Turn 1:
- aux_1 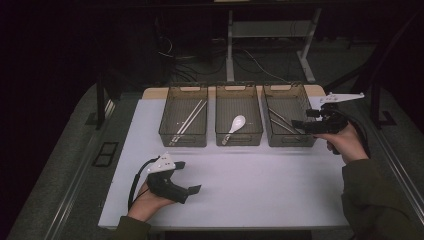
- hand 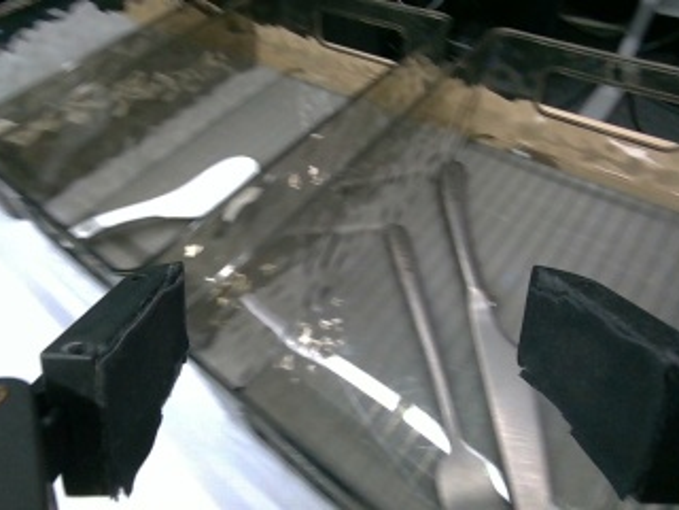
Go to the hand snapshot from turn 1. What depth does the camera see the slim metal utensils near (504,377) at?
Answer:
Roughly 223mm.
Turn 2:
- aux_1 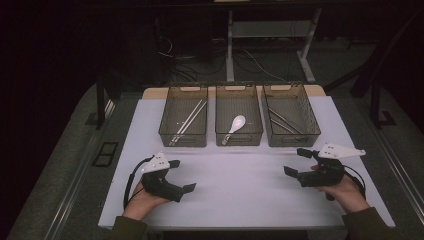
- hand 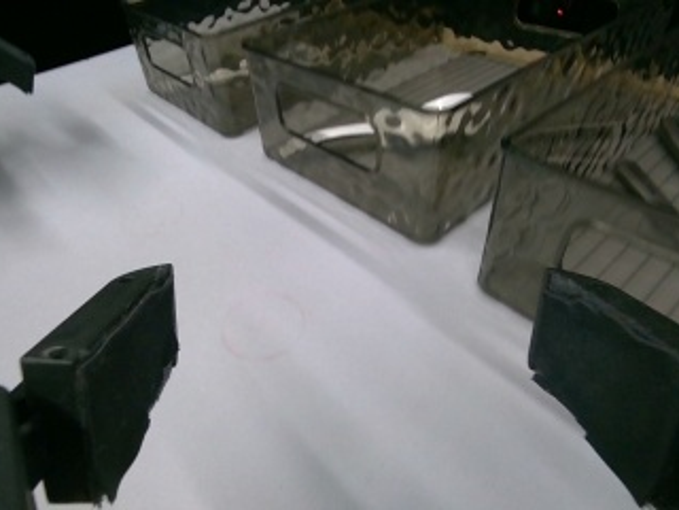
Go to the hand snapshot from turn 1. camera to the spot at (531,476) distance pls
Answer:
195mm from the camera.
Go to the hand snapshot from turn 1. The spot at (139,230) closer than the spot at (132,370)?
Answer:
No.
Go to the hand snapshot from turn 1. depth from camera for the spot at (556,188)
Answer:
Around 299mm.
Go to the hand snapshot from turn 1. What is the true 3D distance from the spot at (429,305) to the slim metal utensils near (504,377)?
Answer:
roughly 51mm
